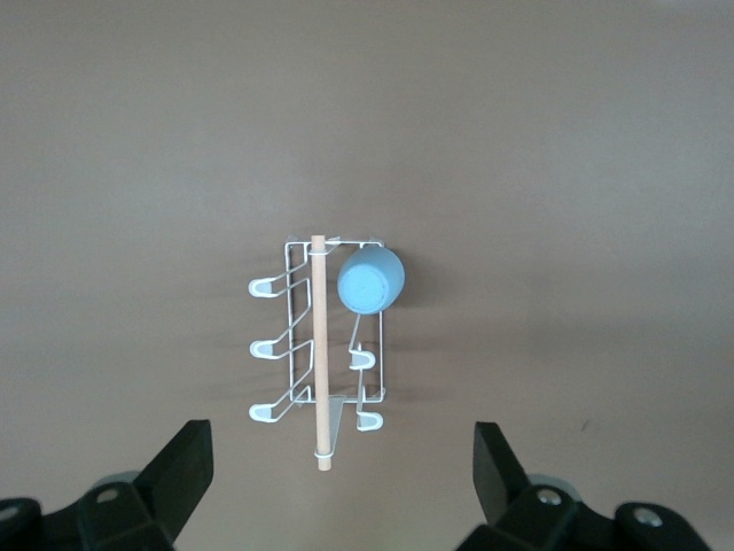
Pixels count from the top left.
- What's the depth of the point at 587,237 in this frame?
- roughly 23.9 in
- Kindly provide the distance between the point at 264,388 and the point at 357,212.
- roughly 11.3 in
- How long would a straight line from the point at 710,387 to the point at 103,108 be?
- roughly 36.7 in
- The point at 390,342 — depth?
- roughly 24.9 in
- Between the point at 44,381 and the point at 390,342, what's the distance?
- roughly 20.2 in
